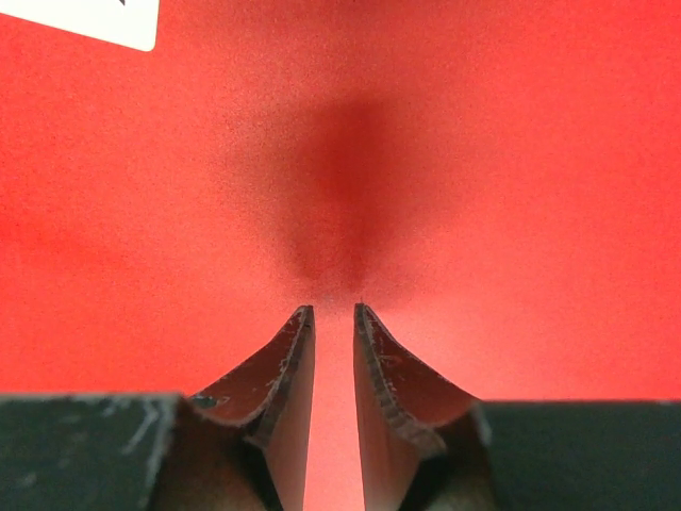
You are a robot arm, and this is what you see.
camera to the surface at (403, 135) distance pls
About 14.7 centimeters.
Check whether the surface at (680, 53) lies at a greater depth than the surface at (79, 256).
No.
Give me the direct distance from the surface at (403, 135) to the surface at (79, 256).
About 12.3 centimeters.
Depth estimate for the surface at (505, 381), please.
About 19.0 centimeters.
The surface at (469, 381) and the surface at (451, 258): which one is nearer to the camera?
The surface at (451, 258).
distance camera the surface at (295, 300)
About 17.1 centimeters.
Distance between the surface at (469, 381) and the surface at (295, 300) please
About 8.1 centimeters.
